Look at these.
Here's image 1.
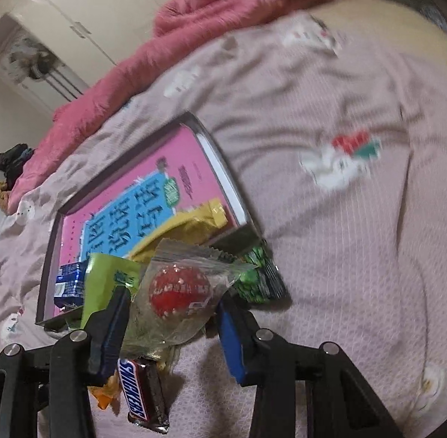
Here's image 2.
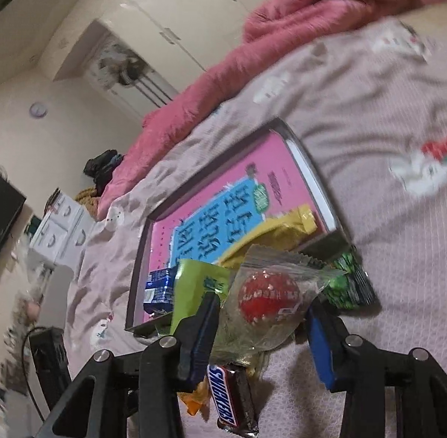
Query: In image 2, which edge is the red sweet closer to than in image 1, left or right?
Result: right
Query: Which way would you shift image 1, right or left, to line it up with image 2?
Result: right
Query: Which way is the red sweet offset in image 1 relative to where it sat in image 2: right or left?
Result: left
